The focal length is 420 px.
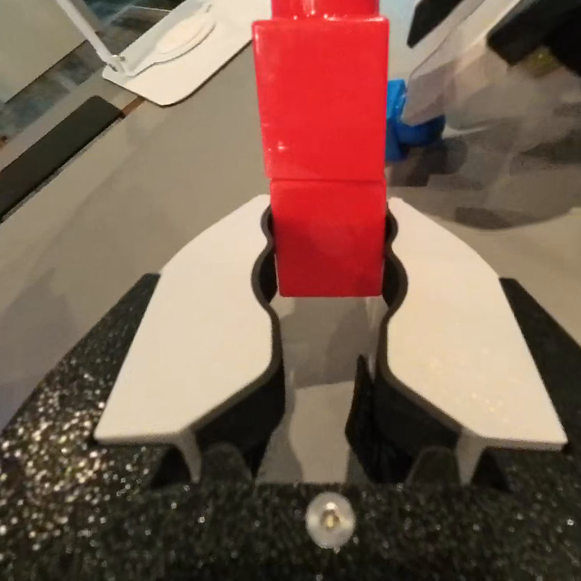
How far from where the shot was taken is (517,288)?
88 millimetres

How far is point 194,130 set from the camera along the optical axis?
0.34 metres

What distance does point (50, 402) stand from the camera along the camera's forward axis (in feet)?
0.24

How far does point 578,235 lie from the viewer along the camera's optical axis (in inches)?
6.18

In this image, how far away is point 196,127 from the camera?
0.34 m

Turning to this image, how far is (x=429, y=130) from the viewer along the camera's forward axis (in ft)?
0.66

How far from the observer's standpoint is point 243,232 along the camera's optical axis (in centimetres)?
10.8

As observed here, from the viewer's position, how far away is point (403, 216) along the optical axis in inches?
4.39

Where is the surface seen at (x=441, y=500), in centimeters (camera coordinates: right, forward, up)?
(1.9, 5.4, -2.5)

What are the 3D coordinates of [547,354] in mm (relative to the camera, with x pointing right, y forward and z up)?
(47, 74, -11)

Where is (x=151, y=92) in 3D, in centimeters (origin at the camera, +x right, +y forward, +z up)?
(-13.7, 40.5, 20.3)

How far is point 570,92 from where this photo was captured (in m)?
0.19
